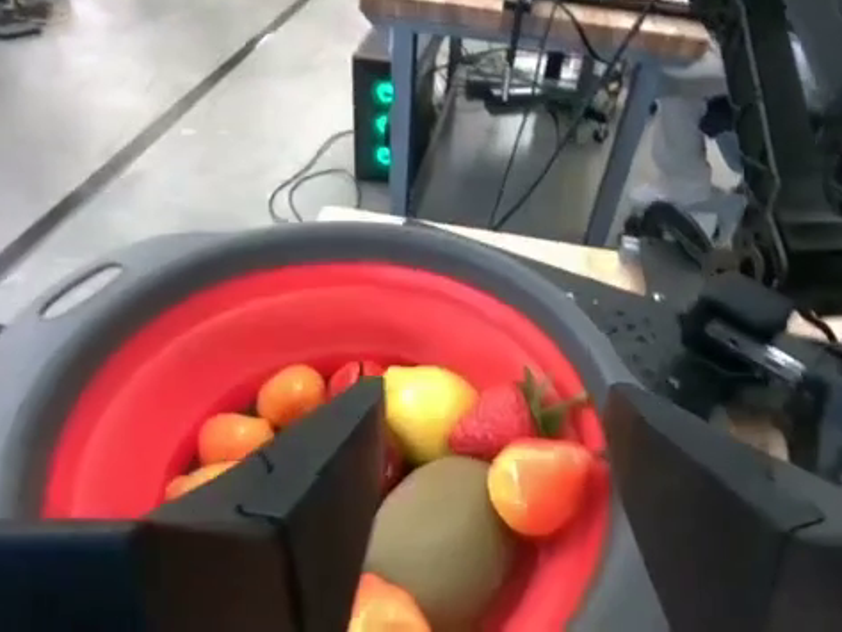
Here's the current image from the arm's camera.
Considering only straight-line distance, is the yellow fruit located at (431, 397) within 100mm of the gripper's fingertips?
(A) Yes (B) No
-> (B) No
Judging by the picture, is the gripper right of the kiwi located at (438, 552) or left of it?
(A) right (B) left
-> (A) right
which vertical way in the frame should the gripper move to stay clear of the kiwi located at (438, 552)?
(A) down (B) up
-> (B) up
